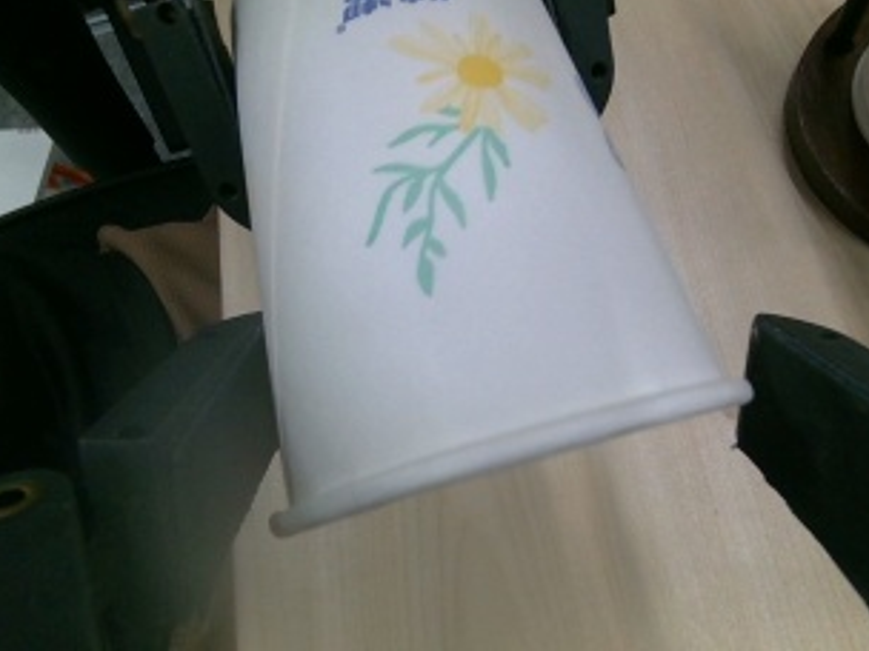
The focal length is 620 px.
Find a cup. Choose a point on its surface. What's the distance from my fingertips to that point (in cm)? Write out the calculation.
Where the fingertips would meet: pixel (502, 343), depth ≈ 11.2 cm
Cup: pixel (481, 326), depth ≈ 6.1 cm
Forward = object depth - fingertip depth = 6.1 - 11.2 = -5.1 cm
Right of the fingertips ≈ -0.6 cm
Down from the fingertips ≈ -0.5 cm
Straight-line distance = √(forward² + right² + down²) = √((-5.1)² + (-0.6)² + (-0.5)²) = 5.2 cm
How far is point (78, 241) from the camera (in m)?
0.412
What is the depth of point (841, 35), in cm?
19.1
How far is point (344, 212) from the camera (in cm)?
7.0
